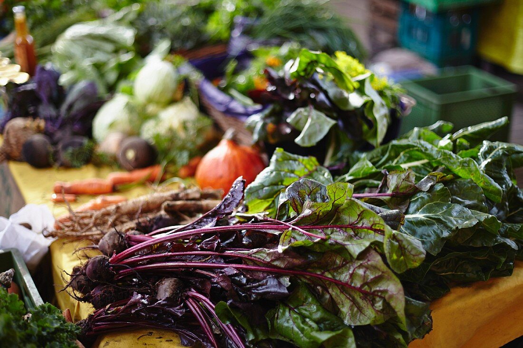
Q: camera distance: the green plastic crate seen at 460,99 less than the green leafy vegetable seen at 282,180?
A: No.
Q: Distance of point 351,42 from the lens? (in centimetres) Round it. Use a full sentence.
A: Along the camera's viewing axis, point 351,42 is 180 cm out.
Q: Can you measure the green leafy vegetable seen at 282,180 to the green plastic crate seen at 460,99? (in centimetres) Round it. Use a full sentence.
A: The straight-line distance between the green leafy vegetable seen at 282,180 and the green plastic crate seen at 460,99 is 72 cm.
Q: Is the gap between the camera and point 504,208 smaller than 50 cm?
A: No.
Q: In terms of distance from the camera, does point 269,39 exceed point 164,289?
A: Yes.
